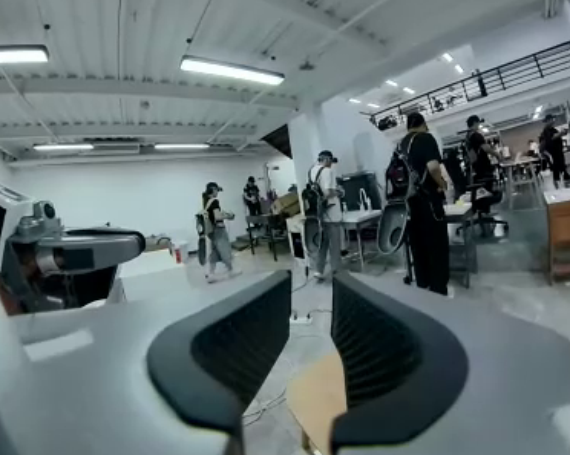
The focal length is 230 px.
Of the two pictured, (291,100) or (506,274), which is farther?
(291,100)

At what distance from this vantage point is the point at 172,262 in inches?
115.06

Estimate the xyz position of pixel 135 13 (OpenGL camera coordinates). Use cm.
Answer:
(-136.9, 169.0, -126.0)

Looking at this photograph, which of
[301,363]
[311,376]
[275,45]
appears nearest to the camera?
[311,376]

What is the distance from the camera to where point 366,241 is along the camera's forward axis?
349.5 centimetres

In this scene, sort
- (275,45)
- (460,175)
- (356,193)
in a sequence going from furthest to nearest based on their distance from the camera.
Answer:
(356,193) → (460,175) → (275,45)

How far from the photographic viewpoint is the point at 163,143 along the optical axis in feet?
15.747

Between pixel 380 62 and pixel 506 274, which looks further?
pixel 380 62

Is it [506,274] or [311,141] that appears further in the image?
[311,141]

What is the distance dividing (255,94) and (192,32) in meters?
1.712

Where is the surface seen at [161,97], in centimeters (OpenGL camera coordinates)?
(-172.2, 164.0, -262.2)

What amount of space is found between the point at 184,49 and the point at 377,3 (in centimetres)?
203.1

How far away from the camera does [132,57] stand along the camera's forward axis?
1869 millimetres

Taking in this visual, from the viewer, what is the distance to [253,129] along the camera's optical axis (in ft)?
16.690

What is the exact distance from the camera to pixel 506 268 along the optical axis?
1887 millimetres

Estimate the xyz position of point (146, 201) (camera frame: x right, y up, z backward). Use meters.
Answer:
(-3.380, 0.488, -5.314)

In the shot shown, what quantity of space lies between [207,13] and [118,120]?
3.075 meters

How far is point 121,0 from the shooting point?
108.0 centimetres

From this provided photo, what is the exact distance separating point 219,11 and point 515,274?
382.1 centimetres

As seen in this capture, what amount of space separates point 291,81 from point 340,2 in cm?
168.4

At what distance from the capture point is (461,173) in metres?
2.534

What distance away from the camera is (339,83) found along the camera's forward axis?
9.409ft

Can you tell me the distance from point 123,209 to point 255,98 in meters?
4.279
